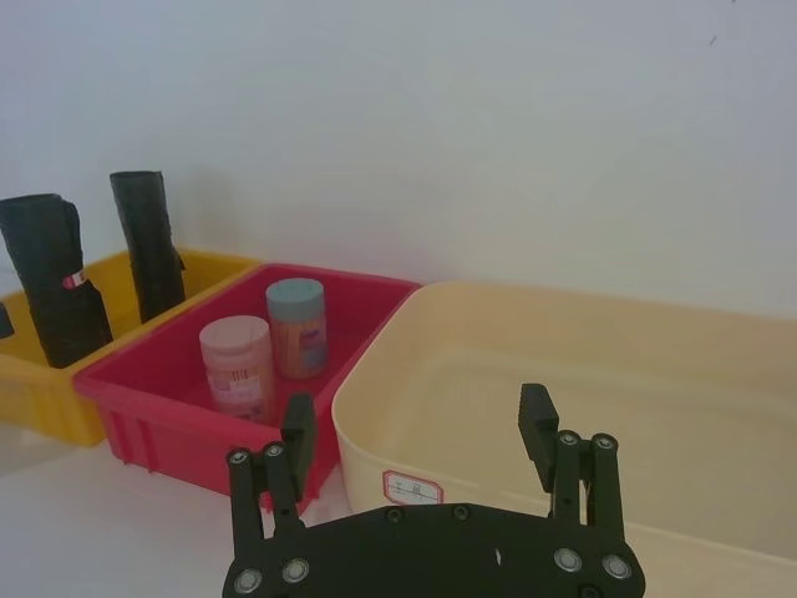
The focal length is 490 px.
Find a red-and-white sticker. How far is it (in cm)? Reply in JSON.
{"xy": [402, 488], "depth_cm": 24.9}
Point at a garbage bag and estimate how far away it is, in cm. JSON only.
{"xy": [40, 224], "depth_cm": 37.1}
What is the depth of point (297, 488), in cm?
14.2
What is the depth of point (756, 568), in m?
0.20
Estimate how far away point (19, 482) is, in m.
0.33
